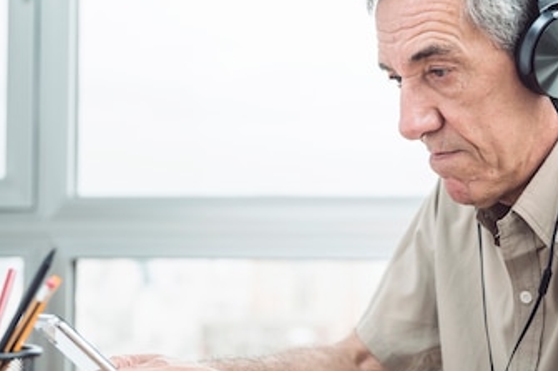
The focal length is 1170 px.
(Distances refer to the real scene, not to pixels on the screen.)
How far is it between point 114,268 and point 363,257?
1.80ft

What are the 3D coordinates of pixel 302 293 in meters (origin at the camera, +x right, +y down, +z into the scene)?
(0.05, 0.23, 2.52)

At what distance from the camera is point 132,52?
2584 mm

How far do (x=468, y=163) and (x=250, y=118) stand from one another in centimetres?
109

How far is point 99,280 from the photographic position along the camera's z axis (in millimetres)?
2580

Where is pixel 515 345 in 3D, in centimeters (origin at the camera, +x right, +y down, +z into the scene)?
(31, 21, 155)

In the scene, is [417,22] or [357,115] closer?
[417,22]

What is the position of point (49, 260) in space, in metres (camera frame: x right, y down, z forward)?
(-0.20, 0.06, 1.01)

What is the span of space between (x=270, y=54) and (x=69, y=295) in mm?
679

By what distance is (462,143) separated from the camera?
150 cm

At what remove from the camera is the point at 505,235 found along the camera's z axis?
1547mm

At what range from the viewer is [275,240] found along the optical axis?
250 cm

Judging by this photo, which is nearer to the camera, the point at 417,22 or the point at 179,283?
the point at 417,22

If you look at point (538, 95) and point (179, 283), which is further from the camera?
point (179, 283)

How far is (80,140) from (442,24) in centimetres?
130

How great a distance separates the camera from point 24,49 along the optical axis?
8.48 feet

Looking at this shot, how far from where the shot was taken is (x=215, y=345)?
2.56 meters

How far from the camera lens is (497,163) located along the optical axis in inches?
59.3

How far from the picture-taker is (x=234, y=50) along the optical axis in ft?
8.36

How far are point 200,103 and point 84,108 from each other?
0.26 m

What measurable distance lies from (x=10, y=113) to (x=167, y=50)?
0.37 metres
